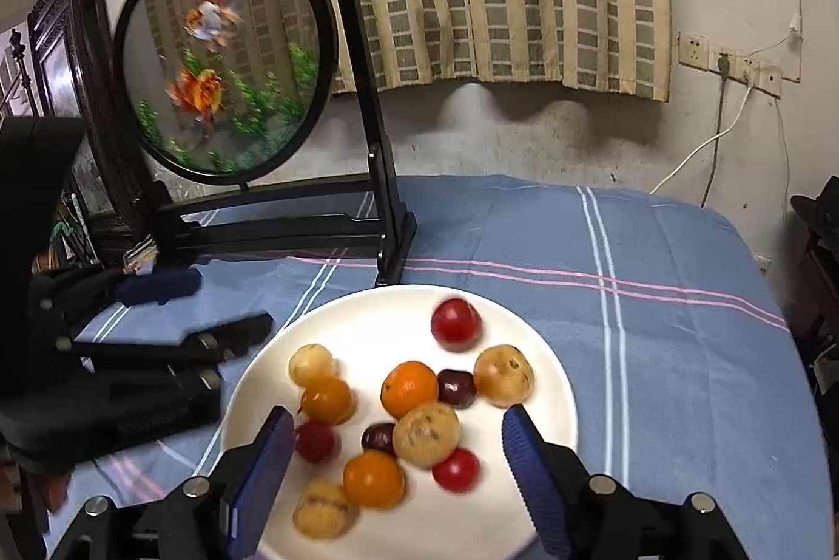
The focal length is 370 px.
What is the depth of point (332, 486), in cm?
21.4
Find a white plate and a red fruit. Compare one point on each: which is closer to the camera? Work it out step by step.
White plate: pixel (555, 403), depth ~ 24.0 cm
Red fruit: pixel (455, 325), depth ~ 28.3 cm
Compare the depths: 24.0 < 28.3
Closer: white plate
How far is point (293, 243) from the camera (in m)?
0.434
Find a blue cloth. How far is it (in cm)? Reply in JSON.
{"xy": [679, 345], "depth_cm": 25.6}
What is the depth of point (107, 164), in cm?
106.5
